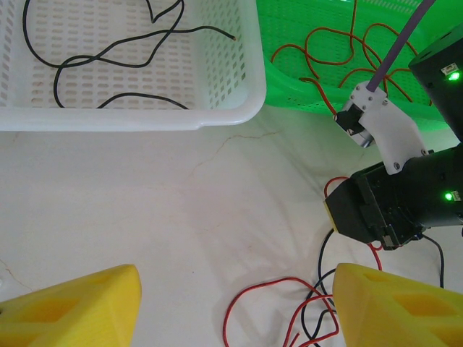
Which lateral direction in the image, right or left, should the green basket located at (286,21) be shifted to align with the gripper?

Left

Which side of the image would the green basket located at (286,21) move toward on its way to the white basket located at (210,72), the left or the right?

Left

Assess: does a 37 centimetres forward motion of the gripper take the fingertips past the white basket located at (210,72)?

Yes

